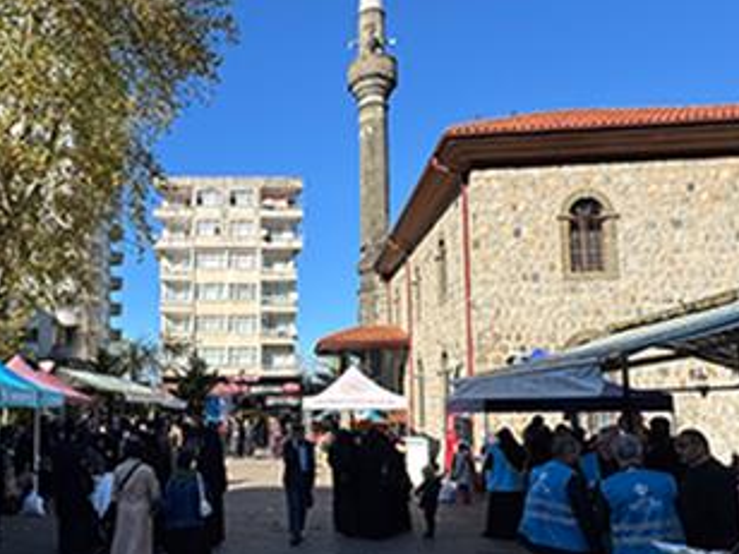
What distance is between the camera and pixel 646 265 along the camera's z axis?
57.6 ft

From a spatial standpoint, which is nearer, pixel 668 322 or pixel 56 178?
pixel 668 322

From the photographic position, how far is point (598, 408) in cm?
1091

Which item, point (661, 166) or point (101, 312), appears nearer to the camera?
point (661, 166)

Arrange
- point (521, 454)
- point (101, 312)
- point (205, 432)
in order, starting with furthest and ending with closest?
point (101, 312)
point (521, 454)
point (205, 432)

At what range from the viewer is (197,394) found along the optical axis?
34.3 m

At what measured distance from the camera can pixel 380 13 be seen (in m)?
34.1

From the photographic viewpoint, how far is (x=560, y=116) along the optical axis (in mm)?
18907

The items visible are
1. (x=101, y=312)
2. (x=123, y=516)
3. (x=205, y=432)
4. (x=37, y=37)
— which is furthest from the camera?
(x=101, y=312)

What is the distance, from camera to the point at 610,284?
17359 millimetres

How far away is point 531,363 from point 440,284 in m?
10.9

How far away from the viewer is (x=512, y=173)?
57.0ft

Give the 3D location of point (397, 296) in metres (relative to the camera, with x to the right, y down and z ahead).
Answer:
(0.96, 0.81, 28.78)

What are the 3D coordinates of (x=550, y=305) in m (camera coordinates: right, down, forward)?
(3.96, 0.71, 17.03)

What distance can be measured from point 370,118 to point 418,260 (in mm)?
10524

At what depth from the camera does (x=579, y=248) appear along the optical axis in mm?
17609

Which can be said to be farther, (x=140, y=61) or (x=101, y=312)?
(x=101, y=312)

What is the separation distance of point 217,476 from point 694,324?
611cm

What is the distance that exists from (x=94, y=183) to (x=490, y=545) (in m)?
10.2

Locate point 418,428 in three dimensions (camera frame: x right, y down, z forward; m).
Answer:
(1.56, 5.08, 24.24)

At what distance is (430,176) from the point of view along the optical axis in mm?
18680

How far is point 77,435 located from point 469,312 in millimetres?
9551

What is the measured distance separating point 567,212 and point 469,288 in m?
2.81
